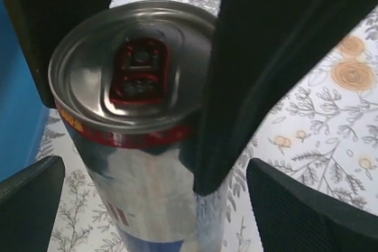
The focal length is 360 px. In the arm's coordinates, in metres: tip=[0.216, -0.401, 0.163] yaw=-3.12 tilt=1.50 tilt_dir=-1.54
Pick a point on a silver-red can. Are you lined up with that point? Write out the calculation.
Silver-red can: at (136, 191)
Going straight down, the gripper lands at: (153, 164)
Error right in the picture ≈ -0.001 m
Error up in the picture ≈ -0.029 m
Picture right, in the arm's axes = (cos(yaw), sin(yaw)) = (cos(-3.12), sin(-3.12)) = (-1.000, -0.022)
Picture up, in the arm's axes = (-sin(yaw), cos(yaw)) = (0.022, -1.000)
Move = error right × picture right + error up × picture up = -0.001 × (-1.000, -0.022) + (-0.029) × (0.022, -1.000) = (0.000, 0.029) m
Goal = tip + move = (0.216, -0.401) + (0.000, 0.029) = (0.216, -0.372) m
Distance to move = √(0.000² + 0.029²) = 0.029 m
Lined up (within 0.02 m)? 0.029 ≥ 0.02, so no
